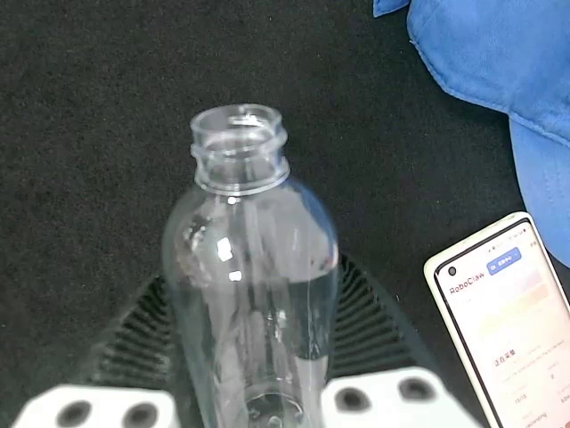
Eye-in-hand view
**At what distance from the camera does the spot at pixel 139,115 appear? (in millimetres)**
201 millimetres.

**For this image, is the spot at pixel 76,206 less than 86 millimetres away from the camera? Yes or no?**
No.

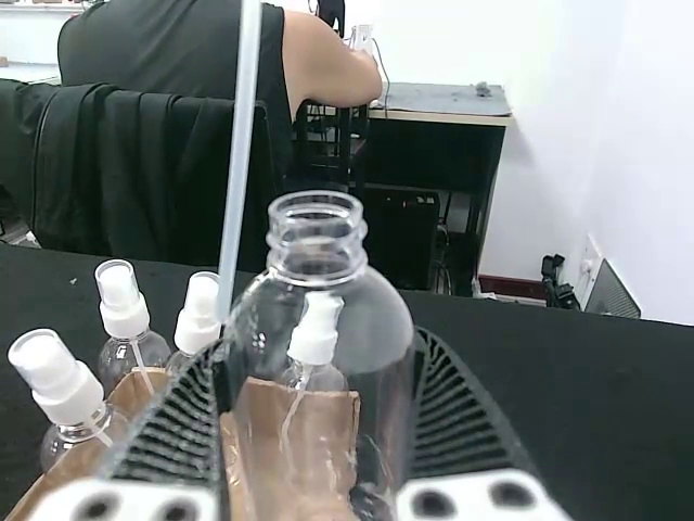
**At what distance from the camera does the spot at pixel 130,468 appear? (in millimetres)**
82 millimetres.

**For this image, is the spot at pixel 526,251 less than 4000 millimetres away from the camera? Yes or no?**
Yes.

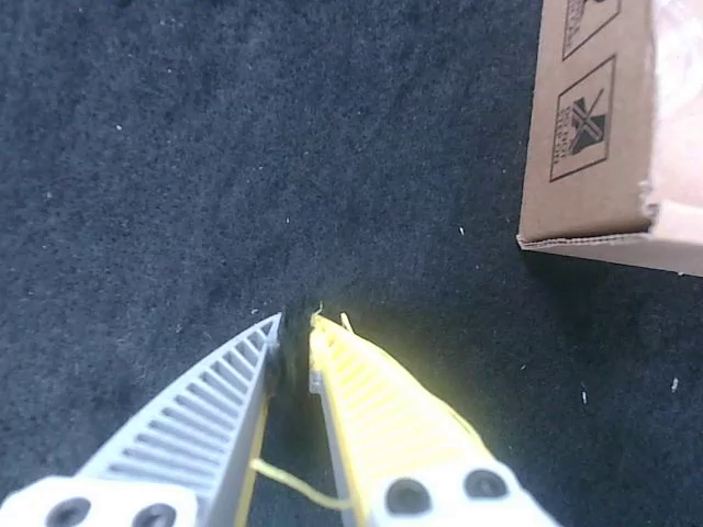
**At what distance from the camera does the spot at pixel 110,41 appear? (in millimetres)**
136 millimetres.

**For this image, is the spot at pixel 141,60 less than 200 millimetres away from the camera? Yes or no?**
Yes.

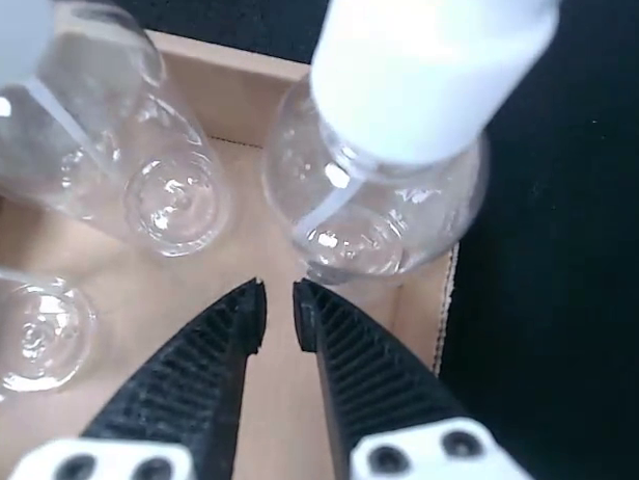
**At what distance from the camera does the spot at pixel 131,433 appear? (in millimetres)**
84 millimetres.

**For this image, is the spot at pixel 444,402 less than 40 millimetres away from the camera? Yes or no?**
No.

